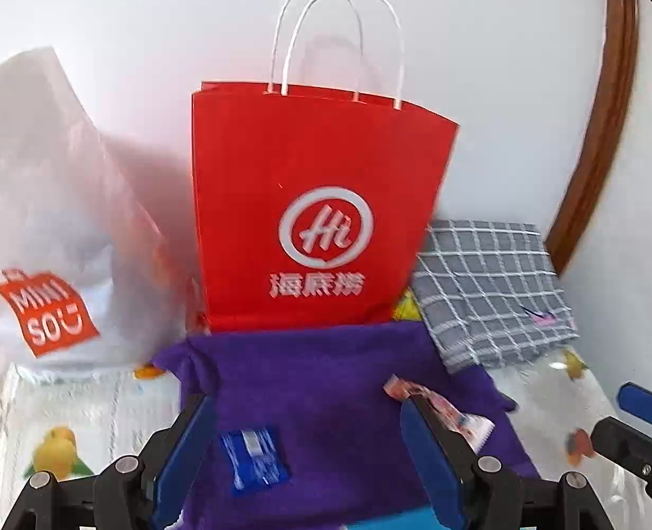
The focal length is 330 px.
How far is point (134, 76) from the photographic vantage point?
26.0 cm

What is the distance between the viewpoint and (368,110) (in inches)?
9.25

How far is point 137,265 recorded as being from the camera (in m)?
0.246

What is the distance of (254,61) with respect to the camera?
0.298 m

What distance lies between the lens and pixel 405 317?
1.314ft

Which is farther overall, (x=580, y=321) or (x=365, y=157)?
(x=580, y=321)

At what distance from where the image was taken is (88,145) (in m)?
0.186

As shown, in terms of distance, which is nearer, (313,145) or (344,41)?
(313,145)

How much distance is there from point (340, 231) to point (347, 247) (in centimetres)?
2.1

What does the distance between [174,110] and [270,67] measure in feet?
0.368

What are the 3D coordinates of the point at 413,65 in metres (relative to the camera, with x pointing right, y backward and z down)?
(0.111, -0.346, -0.256)

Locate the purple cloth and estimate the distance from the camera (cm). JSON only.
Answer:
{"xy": [340, 371], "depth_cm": 34.7}

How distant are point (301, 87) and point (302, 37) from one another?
2.55 inches

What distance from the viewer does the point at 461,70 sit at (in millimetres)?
362

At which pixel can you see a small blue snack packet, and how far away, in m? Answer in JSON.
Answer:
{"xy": [254, 456], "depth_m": 0.237}

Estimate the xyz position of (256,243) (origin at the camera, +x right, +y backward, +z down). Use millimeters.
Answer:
(-60, -281, -19)

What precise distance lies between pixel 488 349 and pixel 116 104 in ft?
1.667

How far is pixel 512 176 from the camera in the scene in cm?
49.2

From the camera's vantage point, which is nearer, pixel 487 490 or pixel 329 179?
pixel 487 490
